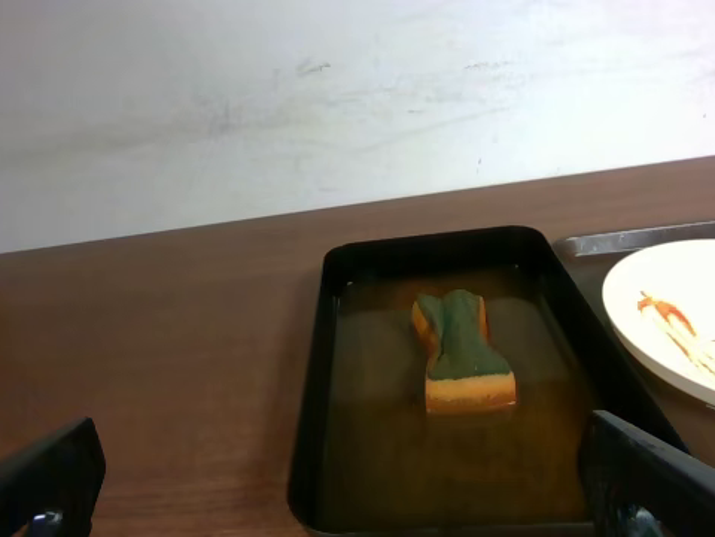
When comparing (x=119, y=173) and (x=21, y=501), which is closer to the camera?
(x=21, y=501)

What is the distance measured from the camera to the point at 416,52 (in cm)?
53.2

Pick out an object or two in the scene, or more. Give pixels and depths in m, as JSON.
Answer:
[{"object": "smaller black tray", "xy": [313, 388], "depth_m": 0.319}, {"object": "green-and-yellow sponge", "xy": [462, 357], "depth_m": 0.317}]

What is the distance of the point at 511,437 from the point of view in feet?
0.951

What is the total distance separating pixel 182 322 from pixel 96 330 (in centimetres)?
9.0

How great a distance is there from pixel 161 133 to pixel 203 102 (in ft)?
0.220

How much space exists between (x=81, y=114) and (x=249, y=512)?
0.510 metres

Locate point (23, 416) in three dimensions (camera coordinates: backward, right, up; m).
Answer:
(-0.372, -0.265, -0.118)

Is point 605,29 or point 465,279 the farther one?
point 605,29

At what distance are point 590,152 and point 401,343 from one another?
383mm

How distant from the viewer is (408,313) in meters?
0.408

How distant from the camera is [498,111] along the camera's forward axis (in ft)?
1.854

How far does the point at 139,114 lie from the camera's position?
564 millimetres

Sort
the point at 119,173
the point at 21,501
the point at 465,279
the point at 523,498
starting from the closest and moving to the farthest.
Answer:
the point at 21,501
the point at 523,498
the point at 465,279
the point at 119,173

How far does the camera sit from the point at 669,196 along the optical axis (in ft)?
1.704

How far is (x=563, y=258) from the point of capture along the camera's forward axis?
0.445 meters

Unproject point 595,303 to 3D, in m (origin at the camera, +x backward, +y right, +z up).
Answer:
(-0.384, 0.187, -0.028)

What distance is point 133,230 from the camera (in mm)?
643
